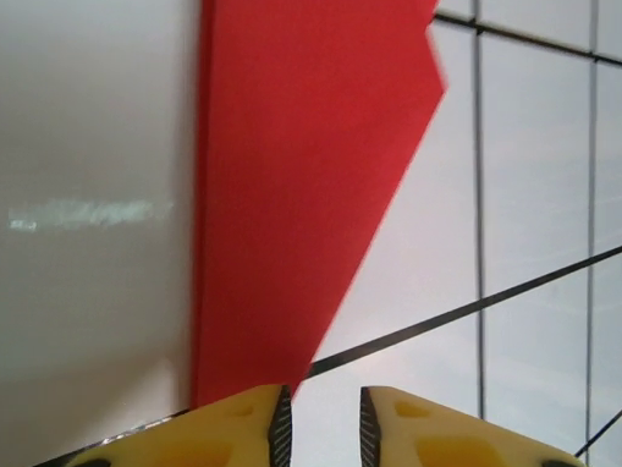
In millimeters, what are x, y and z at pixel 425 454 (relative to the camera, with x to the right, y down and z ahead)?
(16, 31, 67)

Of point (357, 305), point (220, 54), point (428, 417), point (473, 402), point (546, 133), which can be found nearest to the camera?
point (428, 417)

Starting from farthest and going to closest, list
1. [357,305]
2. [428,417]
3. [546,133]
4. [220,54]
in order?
[546,133] > [357,305] > [220,54] > [428,417]

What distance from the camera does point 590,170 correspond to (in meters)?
0.234

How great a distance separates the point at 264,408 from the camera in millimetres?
80

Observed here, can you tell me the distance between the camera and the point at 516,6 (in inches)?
7.17

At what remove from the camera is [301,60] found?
121 mm

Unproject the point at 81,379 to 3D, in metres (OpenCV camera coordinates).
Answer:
(-0.045, 0.028, 0.094)

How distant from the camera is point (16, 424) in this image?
0.289 ft

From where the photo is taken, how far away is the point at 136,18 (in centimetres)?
9.6

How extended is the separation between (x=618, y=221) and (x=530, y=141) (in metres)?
0.108

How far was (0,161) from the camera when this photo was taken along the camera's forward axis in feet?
0.275

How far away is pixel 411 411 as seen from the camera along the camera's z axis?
0.079m

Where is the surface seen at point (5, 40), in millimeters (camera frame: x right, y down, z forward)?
(-52, -33, 83)

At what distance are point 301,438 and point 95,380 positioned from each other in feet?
0.192

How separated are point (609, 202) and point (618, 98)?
0.181 ft

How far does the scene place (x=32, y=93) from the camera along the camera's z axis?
3.38 inches

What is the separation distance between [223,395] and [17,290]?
0.050 m

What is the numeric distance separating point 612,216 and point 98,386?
0.857 ft

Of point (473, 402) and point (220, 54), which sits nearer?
point (220, 54)

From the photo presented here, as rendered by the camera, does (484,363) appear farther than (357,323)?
Yes

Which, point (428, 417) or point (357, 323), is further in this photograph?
point (357, 323)
